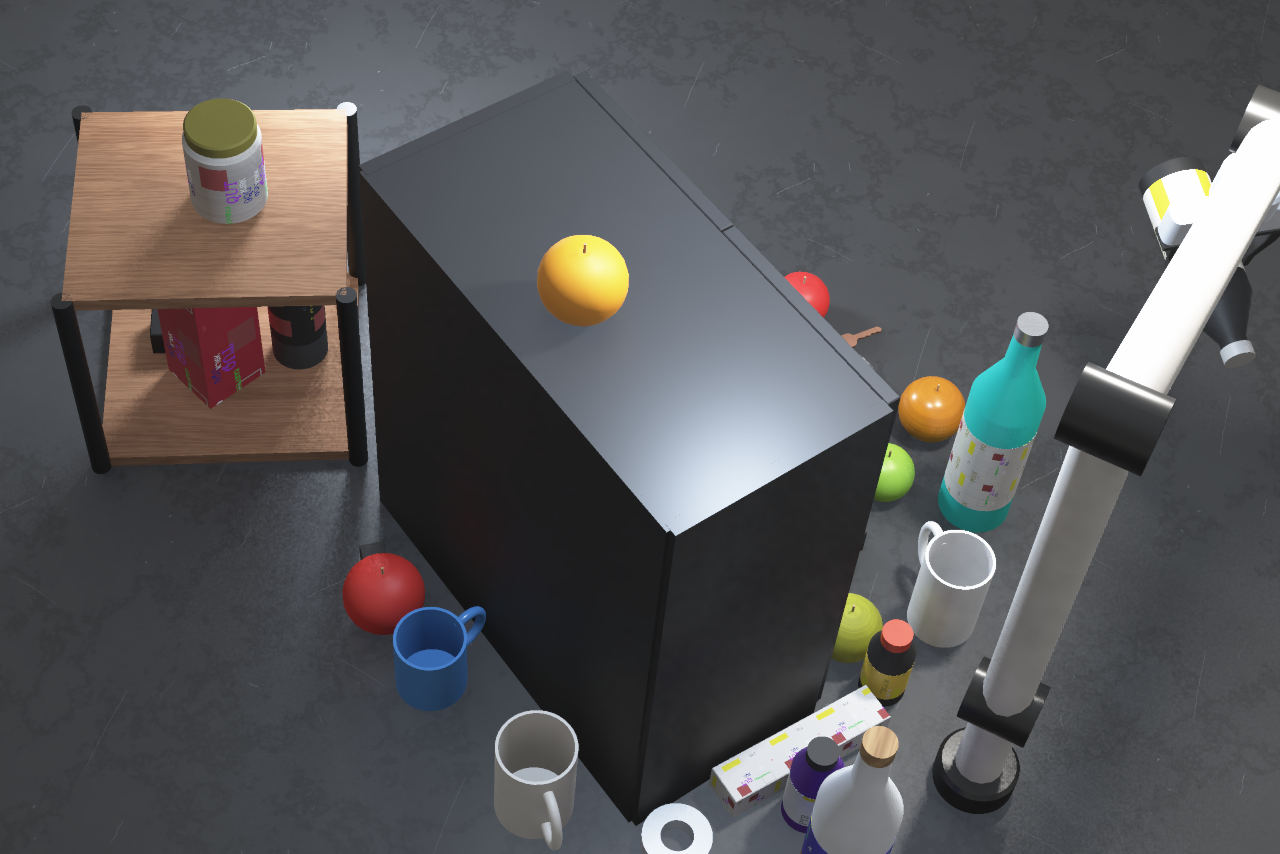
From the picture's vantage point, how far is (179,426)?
7.315 ft

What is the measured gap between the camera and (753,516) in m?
1.67

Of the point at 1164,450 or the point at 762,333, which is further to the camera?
the point at 1164,450

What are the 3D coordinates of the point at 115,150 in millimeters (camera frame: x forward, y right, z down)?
(2115, -526, -277)

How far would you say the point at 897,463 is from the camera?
220.8cm

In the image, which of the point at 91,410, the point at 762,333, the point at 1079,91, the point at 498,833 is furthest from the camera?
the point at 1079,91

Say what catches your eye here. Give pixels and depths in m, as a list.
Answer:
- box (779, 750): 2.022 m
- key (860, 336): 2.378 m

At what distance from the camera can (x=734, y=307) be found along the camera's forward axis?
174.6 cm

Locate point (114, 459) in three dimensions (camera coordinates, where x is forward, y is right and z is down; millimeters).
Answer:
(2203, -549, 34)

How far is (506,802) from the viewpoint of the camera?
6.395 ft

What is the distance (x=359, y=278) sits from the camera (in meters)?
2.37

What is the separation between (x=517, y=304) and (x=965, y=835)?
70.3cm

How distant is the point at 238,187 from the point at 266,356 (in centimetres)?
31.1

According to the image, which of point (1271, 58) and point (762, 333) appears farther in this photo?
point (1271, 58)

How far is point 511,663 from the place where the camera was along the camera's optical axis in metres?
2.08

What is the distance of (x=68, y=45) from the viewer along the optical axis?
101.54 inches

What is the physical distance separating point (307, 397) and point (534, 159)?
1.787ft

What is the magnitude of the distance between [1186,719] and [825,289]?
612 millimetres
